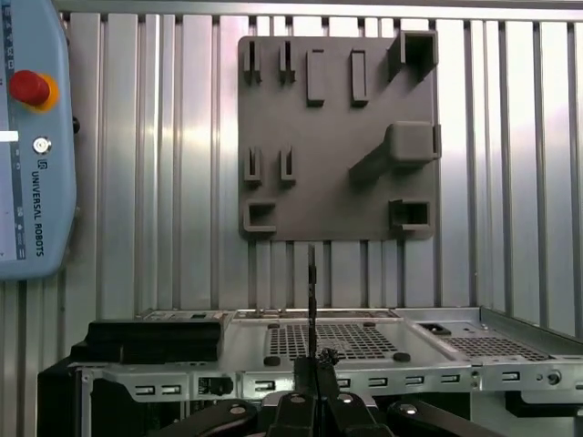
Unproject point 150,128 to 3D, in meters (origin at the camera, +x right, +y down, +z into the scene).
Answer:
(-0.148, -0.100, 0.380)

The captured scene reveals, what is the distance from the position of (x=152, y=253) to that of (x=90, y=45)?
23.2 cm

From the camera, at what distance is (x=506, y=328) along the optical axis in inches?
13.07

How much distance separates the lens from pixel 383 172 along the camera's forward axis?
1.082 feet

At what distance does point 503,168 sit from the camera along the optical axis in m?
0.395

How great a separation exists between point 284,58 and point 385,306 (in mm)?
276

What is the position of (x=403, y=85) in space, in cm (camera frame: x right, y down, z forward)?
(12.1, -14.9, 38.6)

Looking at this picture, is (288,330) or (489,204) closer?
(288,330)

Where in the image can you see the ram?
(311, 290)

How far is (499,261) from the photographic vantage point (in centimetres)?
39.1

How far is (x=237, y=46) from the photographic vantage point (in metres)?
0.385

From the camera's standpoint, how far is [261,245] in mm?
381

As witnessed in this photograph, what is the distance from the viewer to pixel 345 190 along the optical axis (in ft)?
1.247

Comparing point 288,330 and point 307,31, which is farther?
point 307,31

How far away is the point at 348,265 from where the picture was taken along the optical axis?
385 mm

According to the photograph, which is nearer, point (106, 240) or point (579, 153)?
point (106, 240)

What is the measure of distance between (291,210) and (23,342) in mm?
307

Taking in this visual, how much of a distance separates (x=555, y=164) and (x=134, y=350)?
453 mm
